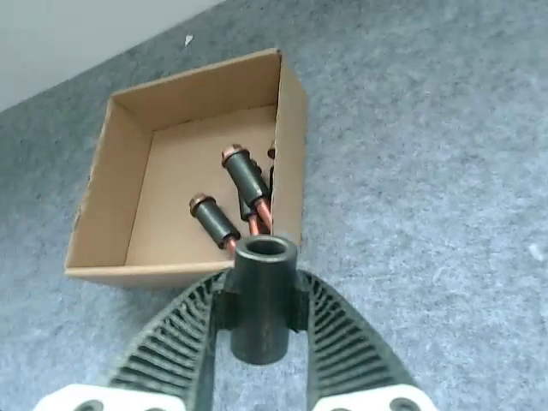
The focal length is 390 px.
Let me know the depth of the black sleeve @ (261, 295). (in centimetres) 11.2 centimetres.
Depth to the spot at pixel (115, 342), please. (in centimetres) 28.6 centimetres.
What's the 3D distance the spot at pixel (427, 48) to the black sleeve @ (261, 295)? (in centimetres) 23.3 centimetres.
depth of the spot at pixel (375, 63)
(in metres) 0.283 metres.
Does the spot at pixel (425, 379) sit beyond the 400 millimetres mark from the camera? No.
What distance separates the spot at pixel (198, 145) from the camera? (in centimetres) 32.4 centimetres.
